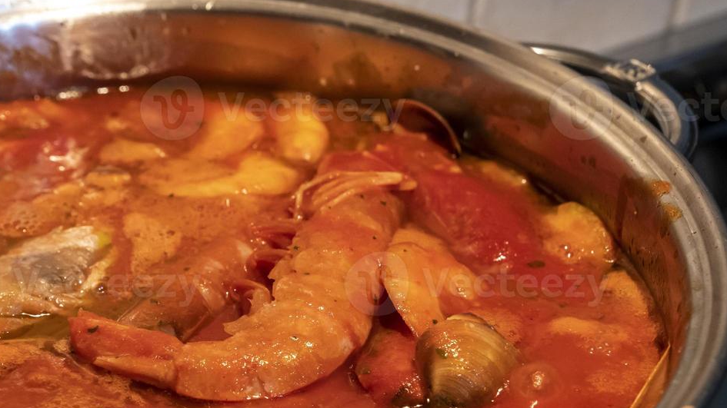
the whole shrimp at <290, 310> distance from viewpoint: 0.479 meters.
width of the clam shell at <465, 361> in scene: 0.028 meters.
grip width for the whole shrimp at <290, 310>: 0.035 meters.
